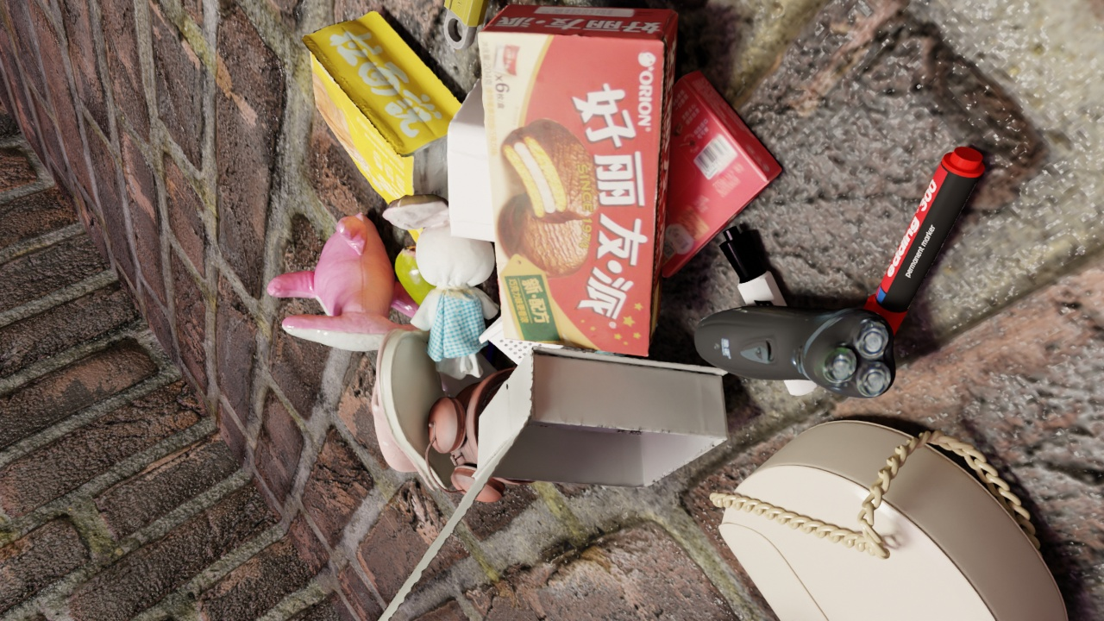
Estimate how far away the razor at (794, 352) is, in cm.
50.4
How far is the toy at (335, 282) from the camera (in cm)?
91.1
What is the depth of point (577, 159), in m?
0.511
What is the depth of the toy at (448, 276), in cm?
78.3
